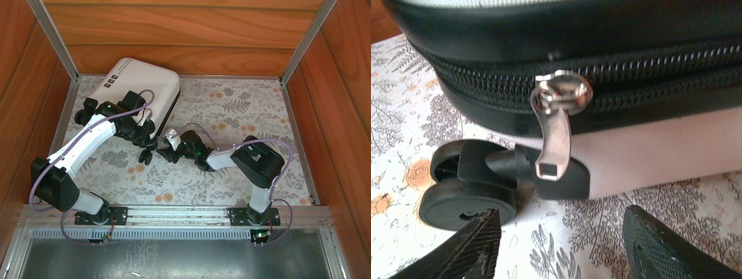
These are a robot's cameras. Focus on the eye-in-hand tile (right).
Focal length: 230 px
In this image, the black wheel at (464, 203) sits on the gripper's left.
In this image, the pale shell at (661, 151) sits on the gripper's right.
